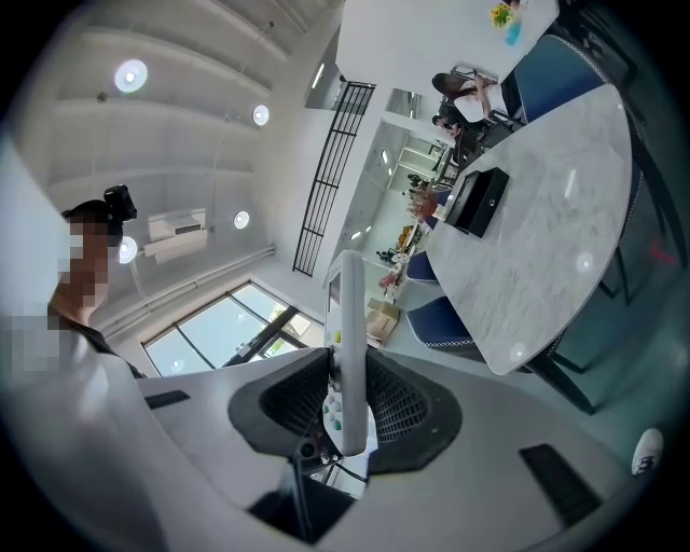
Do you have the remote in sight? Write 1 for yes and 0 for no.
Answer: 1
I'm trying to tell which is farther from the camera, the spot at pixel [427, 127] or the spot at pixel [391, 214].
Answer: spot at pixel [391, 214]
camera to the spot at pixel [233, 163] distance pls
Report lengths in feet. Digits only.
Answer: 11.9
